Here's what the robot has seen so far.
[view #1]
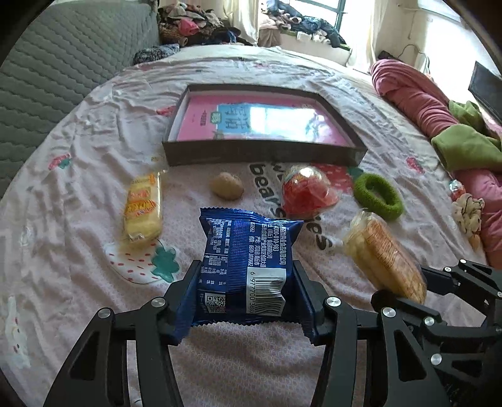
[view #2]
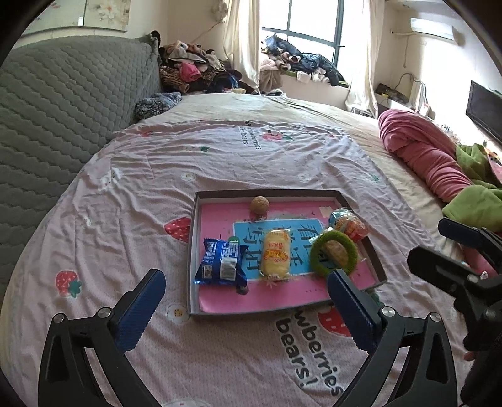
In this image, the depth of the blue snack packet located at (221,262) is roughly 263 millimetres.
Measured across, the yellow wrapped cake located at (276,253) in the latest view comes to 42 millimetres.
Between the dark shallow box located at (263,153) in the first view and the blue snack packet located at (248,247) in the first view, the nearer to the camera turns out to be the blue snack packet.
